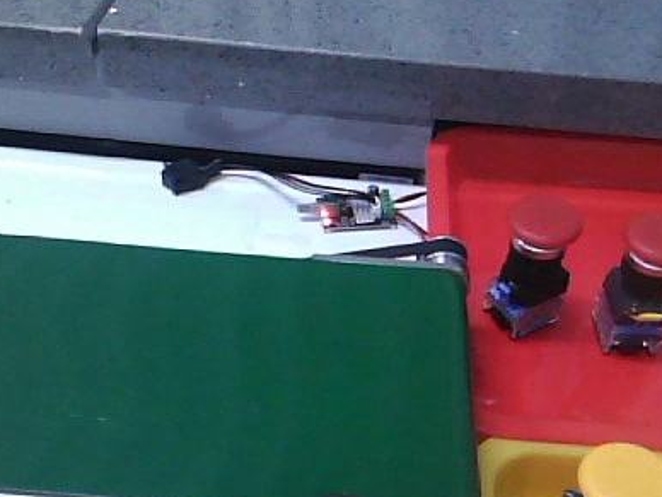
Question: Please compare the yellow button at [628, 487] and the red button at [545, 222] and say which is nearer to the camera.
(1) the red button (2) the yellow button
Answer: (2) the yellow button

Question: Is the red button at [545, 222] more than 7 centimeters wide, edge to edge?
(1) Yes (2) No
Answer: (2) No

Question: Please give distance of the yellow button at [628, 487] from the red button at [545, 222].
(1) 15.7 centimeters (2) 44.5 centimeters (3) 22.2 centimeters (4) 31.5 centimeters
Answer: (1) 15.7 centimeters

